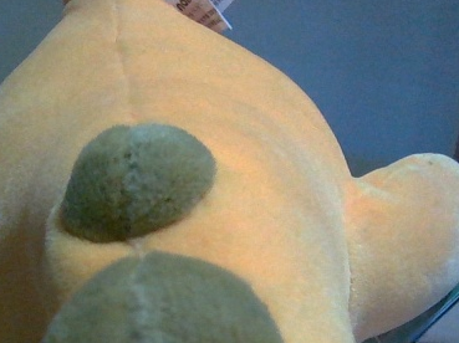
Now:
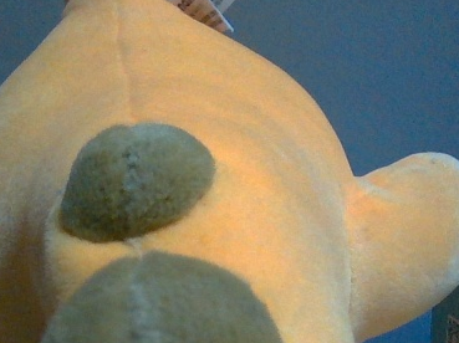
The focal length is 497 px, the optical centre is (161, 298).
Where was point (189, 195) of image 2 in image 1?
moved
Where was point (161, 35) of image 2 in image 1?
moved
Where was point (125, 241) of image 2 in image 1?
moved
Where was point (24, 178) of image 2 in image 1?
moved
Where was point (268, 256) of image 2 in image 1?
moved
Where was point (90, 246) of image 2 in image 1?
moved
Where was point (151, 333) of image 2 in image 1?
moved
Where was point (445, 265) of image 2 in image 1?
moved
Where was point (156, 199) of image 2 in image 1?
moved
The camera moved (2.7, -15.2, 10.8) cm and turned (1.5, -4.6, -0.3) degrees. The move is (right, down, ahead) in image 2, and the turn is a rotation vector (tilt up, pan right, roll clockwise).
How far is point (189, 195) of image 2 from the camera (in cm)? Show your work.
Same point in image 1: it moved, so can't triangulate
Depth ≈ 6.4 cm
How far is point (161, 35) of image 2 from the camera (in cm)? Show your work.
Same point in image 1: it moved, so can't triangulate
Depth ≈ 11.8 cm
